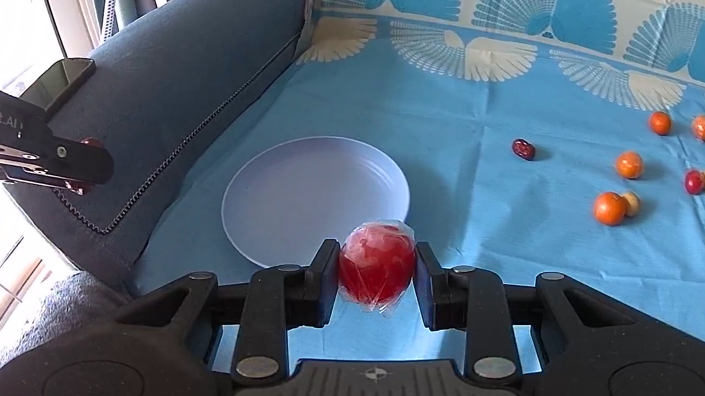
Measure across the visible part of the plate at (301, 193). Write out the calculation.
True size: about 20.2 cm
Opposite edges: (226, 235), (391, 159)
Size in the image = sqrt((391 - 226)^2 + (235 - 159)^2) = 182 px
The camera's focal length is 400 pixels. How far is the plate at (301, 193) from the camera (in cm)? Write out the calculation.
Distance = focal length * true size / size in the image = 400 * 20.2 / 182 = 44.4 cm
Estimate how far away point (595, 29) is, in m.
0.647
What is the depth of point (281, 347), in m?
0.064
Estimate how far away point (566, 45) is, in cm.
68.0
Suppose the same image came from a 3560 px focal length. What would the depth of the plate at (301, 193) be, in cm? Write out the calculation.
Distance = focal length * true size / size in the image = 3560 * 20.2 / 182 = 395.1 cm
